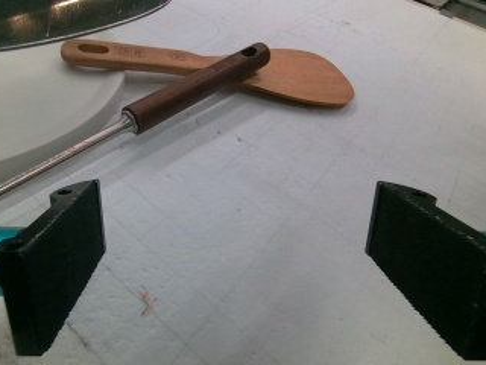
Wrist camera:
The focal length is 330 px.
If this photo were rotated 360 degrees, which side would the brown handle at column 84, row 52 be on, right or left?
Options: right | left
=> left
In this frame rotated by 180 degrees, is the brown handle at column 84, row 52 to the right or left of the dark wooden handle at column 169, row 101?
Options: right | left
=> right
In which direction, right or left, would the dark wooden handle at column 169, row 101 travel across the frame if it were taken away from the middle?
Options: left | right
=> left
